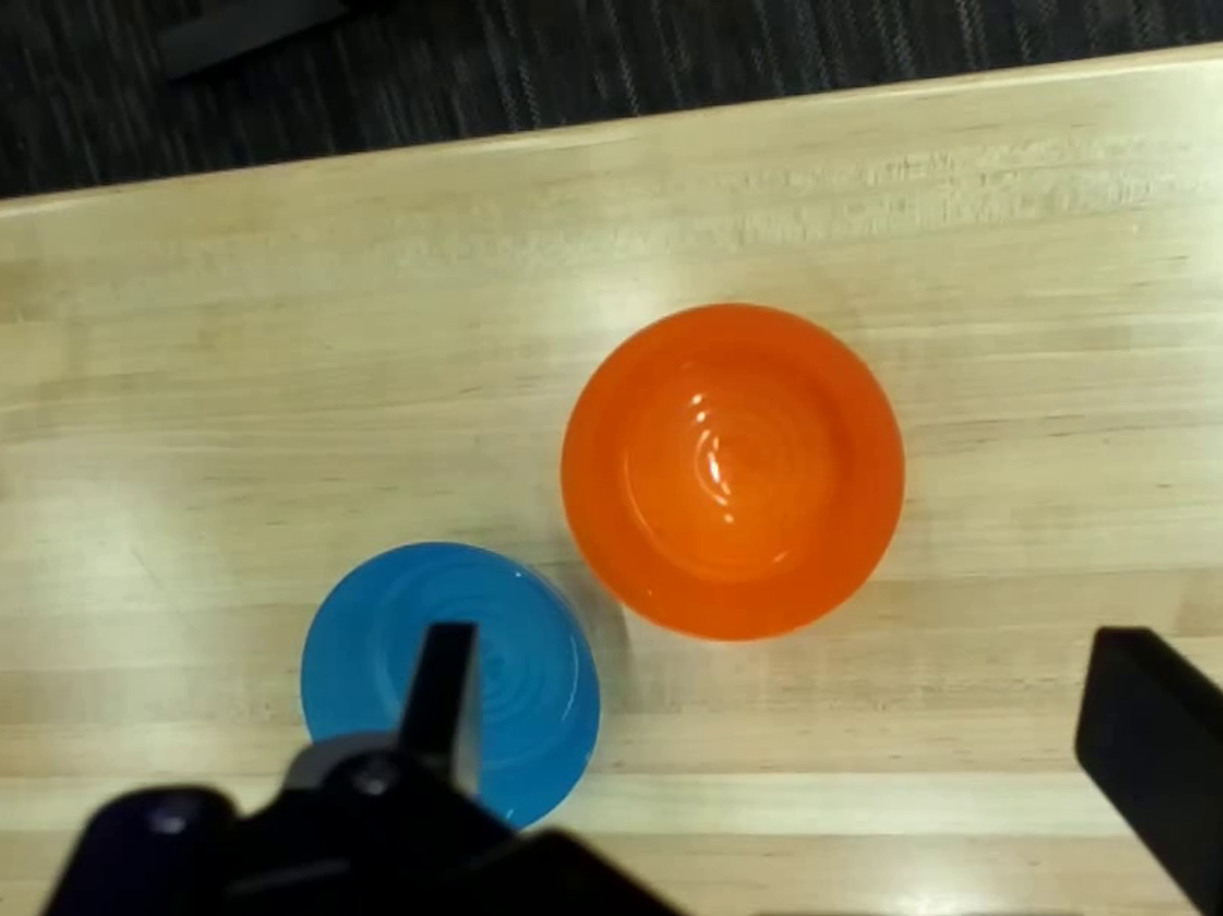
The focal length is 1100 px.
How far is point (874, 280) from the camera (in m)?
0.412
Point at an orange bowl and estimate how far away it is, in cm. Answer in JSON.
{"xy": [736, 461], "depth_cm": 43.3}
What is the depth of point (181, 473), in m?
0.478
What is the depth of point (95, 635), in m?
0.500
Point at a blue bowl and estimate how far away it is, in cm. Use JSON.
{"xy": [421, 584], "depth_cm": 45.8}
